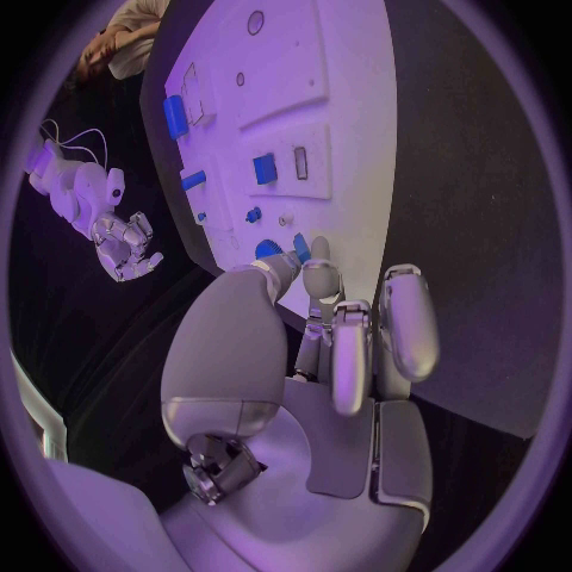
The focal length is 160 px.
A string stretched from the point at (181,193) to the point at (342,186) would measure 418 millimeters.
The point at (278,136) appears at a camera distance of 131 millimeters.
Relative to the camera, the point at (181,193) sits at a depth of 350 millimeters.
